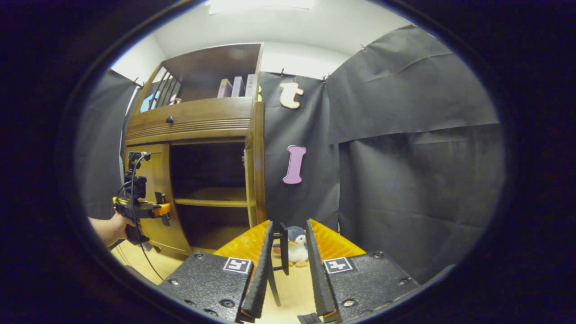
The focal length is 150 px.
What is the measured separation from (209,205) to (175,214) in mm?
165

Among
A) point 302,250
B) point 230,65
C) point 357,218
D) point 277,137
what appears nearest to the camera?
point 302,250

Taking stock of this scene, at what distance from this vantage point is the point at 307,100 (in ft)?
3.636

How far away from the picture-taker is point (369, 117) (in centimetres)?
65.2

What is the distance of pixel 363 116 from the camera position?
0.697 m

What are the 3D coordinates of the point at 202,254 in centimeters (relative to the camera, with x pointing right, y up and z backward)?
(-5.7, -6.6, -6.5)

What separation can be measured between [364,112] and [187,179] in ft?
3.609

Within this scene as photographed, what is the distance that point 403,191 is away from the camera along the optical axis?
19.11 inches

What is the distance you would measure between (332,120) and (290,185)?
2.209 ft

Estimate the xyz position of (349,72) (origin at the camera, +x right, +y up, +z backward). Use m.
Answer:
(0.426, 0.746, -0.753)

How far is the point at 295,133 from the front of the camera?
1.066 m

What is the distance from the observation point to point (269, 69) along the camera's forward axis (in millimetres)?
1062

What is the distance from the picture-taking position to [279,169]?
3.462ft

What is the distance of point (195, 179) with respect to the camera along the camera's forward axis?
0.693 metres

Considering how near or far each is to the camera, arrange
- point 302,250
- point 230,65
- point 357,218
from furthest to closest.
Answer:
point 357,218 → point 230,65 → point 302,250

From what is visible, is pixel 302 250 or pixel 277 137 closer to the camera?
pixel 302 250

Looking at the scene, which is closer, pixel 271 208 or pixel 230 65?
pixel 230 65

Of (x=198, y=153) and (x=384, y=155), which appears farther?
(x=198, y=153)

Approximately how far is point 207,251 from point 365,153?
958mm

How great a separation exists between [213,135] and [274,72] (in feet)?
3.619

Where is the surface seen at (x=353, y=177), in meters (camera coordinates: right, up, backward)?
(0.408, -0.086, -0.841)

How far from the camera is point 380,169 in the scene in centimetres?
61.0

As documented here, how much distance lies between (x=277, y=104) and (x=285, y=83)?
0.881 ft
